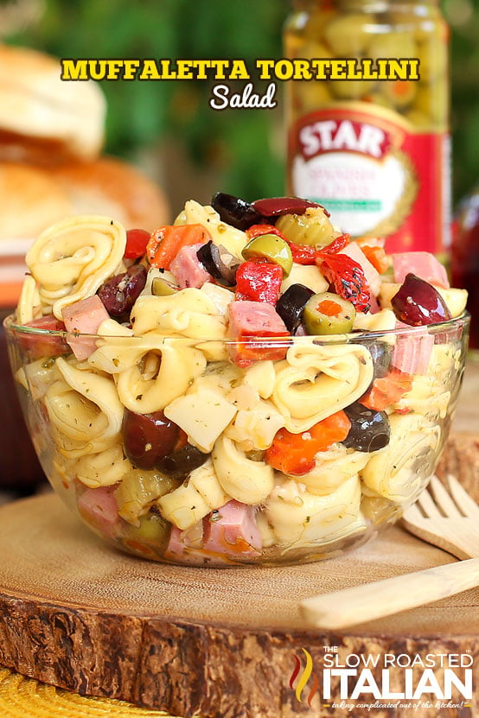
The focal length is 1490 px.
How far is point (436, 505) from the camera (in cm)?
56.9
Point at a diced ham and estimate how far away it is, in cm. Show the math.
Position in the image: (252, 327)
Edges: (241, 300), (266, 359)
Size in the image = √((266 − 241)² + (359 − 300)²) = 64 px
Actual size ≈ 1.9 cm
Distance from the camera = focal length × actual size / size in the image = 1490 × 1.9 / 64 = 44.2 cm
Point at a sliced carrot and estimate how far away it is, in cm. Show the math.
Position in the image: (306, 444)
Edges: (270, 465), (349, 421)
Size in the image = √((349 − 270)² + (465 − 421)²) = 90 px
Actual size ≈ 2.8 cm
Distance from the camera = focal length × actual size / size in the image = 1490 × 2.8 / 90 = 46.4 cm
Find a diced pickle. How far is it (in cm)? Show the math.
Position in the image: (141, 492)
Edges: (118, 509), (169, 476)
Size in the image = √((169 − 118)² + (509 − 476)²) = 61 px
Actual size ≈ 1.9 cm
Distance from the camera = focal length × actual size / size in the image = 1490 × 1.9 / 61 = 46.4 cm
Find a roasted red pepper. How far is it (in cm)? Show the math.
Position in the image: (315, 253)
Edges: (292, 255), (348, 243)
Size in the image = √((348 − 292)² + (255 − 243)²) = 57 px
Actual size ≈ 1.9 cm
Distance from the camera = focal length × actual size / size in the image = 1490 × 1.9 / 57 = 49.7 cm
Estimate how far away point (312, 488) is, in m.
0.476
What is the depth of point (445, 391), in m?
0.498
